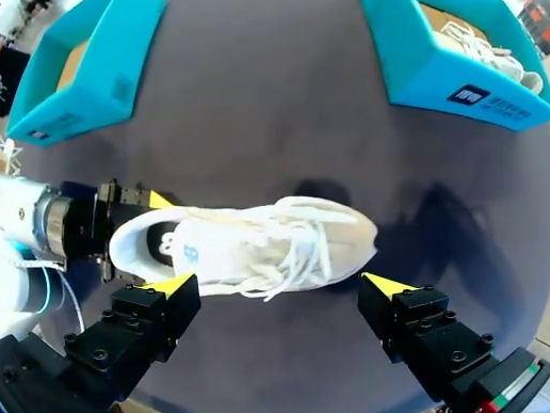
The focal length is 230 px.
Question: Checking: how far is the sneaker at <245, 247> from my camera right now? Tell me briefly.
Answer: The sneaker at <245, 247> sits about 197 mm away.

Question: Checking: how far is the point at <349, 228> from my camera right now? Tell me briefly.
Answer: The point at <349, 228> sits about 215 mm away.

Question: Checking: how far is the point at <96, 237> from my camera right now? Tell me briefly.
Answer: The point at <96, 237> sits about 213 mm away.

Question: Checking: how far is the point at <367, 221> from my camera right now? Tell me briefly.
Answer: The point at <367, 221> sits about 220 mm away.

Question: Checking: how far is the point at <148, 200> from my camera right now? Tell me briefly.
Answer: The point at <148, 200> sits about 244 mm away.

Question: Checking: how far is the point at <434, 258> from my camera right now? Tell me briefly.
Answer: The point at <434, 258> sits about 264 mm away.

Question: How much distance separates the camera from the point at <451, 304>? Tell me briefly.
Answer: It's 260 mm away.

